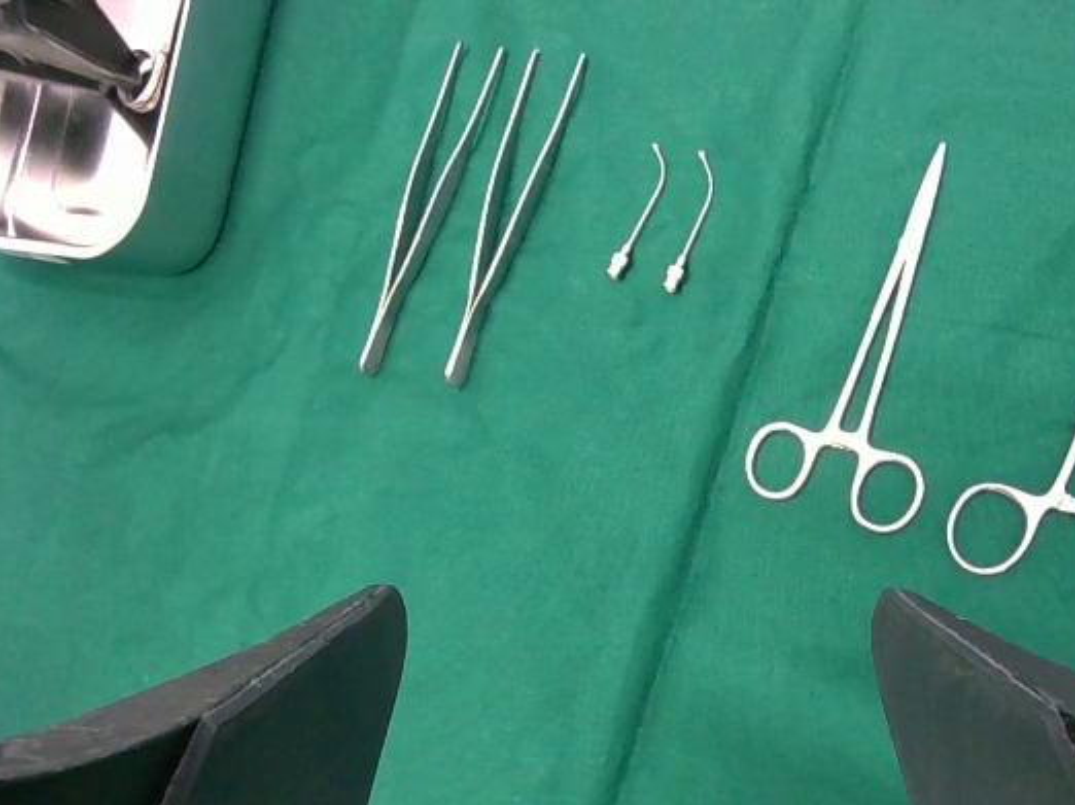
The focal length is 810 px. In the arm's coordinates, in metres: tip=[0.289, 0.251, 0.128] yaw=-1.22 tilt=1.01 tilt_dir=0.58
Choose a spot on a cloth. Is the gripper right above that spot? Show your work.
Cloth: pixel (639, 787)
Where the gripper would land: (760, 585)
Offset right in the image: about -0.042 m
Offset up in the image: about -0.068 m
Image right, in the arm's axes = (cos(yaw), sin(yaw)) = (cos(-1.22), sin(-1.22)) = (0.344, -0.939)
Image up, in the arm's axes = (-sin(yaw), cos(yaw)) = (0.939, 0.344)
Move = offset right * image right + offset up * image up = -0.042 * (0.344, -0.939) + (-0.068) * (0.939, 0.344) = (-0.078, 0.016) m
Goal = tip + move = (0.289, 0.251) + (-0.078, 0.016) = (0.211, 0.267) m
Length of the move = sqrt((-0.078)^2 + 0.016^2) = 0.080 m
Lined up (within 0.02 m)? 0.080 >= 0.02, so no
